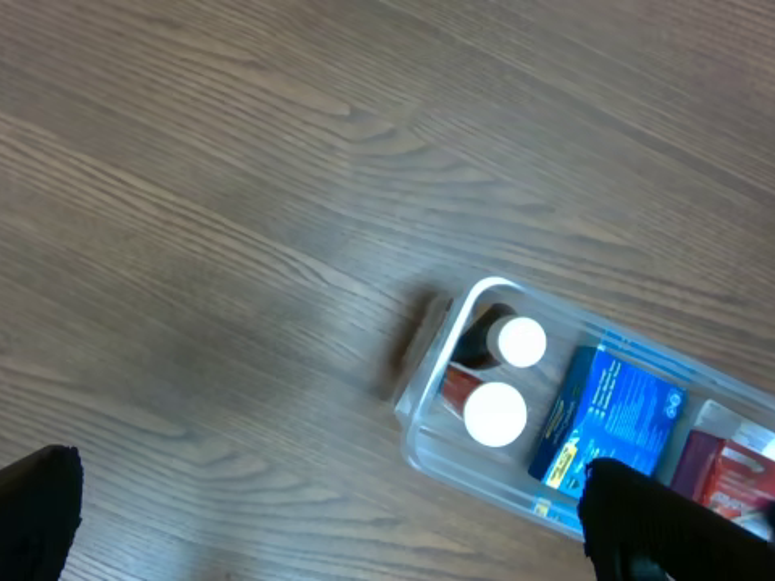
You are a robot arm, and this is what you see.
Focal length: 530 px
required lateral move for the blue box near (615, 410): right
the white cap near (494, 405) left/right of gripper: right
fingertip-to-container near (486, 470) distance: 36 centimeters
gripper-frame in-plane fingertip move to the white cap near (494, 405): 9 centimeters to the right / 11 centimeters down
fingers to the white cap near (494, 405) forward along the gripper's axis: 15 centimeters
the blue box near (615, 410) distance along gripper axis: 24 centimeters
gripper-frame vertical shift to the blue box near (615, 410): 18 centimeters down
